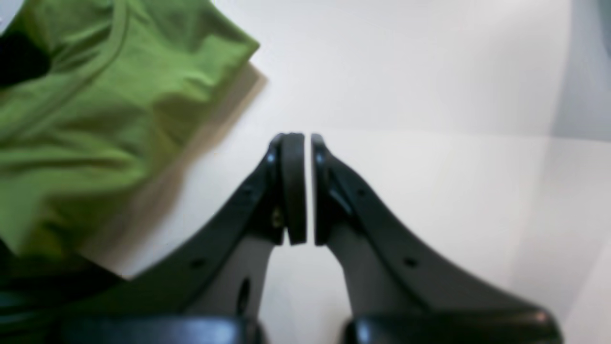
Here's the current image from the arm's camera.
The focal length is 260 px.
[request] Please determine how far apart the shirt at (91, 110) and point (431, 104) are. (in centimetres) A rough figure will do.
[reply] 25
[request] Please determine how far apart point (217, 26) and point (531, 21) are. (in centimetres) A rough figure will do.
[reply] 31
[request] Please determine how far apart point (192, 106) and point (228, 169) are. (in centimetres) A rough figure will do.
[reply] 5
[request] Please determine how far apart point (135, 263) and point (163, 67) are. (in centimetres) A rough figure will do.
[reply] 13
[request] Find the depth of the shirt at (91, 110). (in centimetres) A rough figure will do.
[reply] 16
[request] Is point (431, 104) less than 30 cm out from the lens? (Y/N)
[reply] Y.
